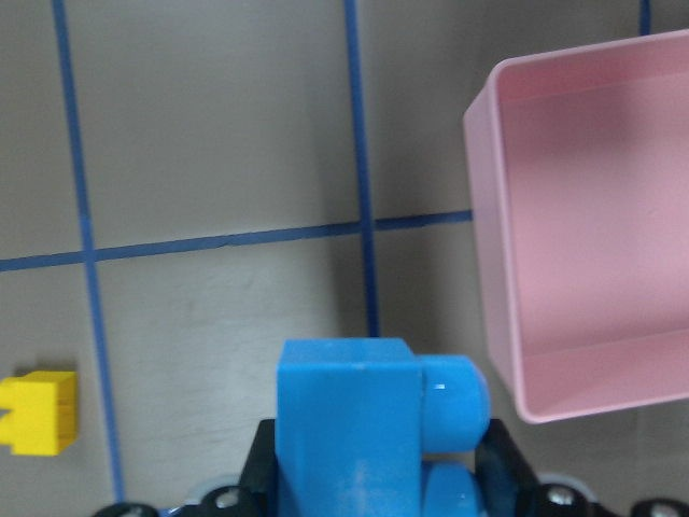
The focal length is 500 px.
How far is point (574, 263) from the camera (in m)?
0.436
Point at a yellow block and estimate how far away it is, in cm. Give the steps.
Position in the image: (39, 424)
Opposite edges: (38, 372), (38, 455)
Size in pixels = 455 − 372 = 83 px
Real size ≈ 6.9 cm
Depth = focal length × real size ÷ size in pixels = 500 × 6.9 ÷ 83 = 41.6 cm
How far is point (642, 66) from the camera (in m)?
0.378
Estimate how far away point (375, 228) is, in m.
0.433
